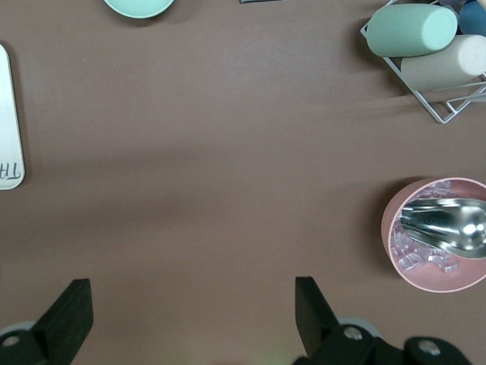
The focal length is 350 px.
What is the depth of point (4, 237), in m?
0.656
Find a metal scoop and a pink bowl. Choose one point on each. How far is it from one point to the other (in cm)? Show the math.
Metal scoop: pixel (460, 226), depth ≈ 57.8 cm
Pink bowl: pixel (428, 276), depth ≈ 61.1 cm
Offset across the image ≈ 10.2 cm
Depth offset = 61.1 − 57.8 = 3.3 cm
Distance = √(offset across the image² + depth offset²) = √(10.2² + 3.3²) = 10.7 cm
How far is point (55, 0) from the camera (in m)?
0.589
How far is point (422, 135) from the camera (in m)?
0.624
